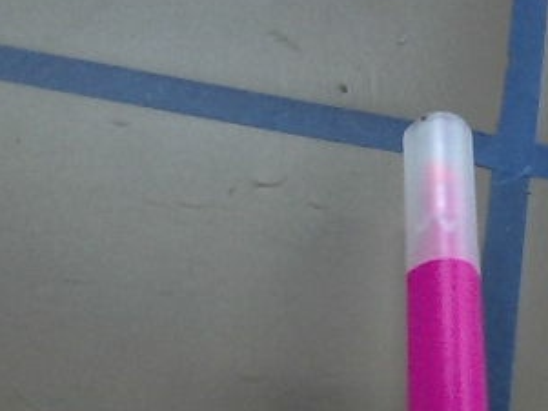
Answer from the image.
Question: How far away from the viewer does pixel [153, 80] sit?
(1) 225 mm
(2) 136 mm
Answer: (1) 225 mm

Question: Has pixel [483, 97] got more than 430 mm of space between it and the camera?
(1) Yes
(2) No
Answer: (2) No

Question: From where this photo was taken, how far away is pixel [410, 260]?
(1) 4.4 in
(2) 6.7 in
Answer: (2) 6.7 in

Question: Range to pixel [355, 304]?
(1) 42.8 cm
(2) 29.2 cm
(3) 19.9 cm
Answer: (3) 19.9 cm

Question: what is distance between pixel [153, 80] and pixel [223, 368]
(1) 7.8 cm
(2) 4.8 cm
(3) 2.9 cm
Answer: (1) 7.8 cm

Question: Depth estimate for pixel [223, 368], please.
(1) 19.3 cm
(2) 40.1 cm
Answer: (1) 19.3 cm

